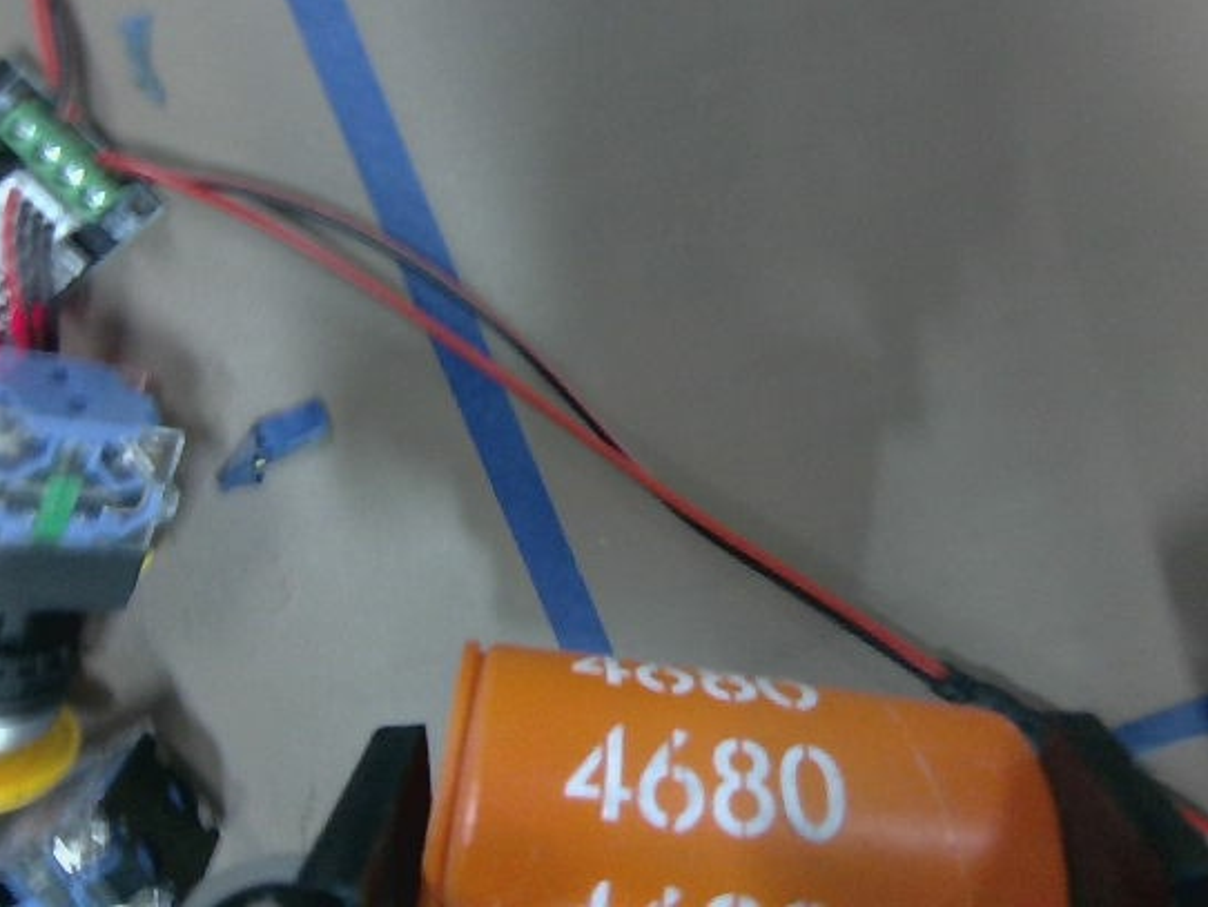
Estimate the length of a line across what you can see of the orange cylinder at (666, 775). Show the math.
Actual size ≈ 7.6 cm
Endpoints: (444, 775), (1041, 775)
Size in the image = 1041 - 444 = 597 px
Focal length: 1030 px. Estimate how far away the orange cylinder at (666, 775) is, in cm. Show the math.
Depth = focal length × actual size / size in the image = 1030 × 7.6 / 597 = 13.1 cm
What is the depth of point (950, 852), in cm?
12.3
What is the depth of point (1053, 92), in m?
0.203
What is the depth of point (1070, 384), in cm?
21.5
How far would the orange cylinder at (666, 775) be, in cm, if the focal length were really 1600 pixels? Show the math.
Depth = focal length × actual size / size in the image = 1600 × 7.6 / 597 = 20.4 cm
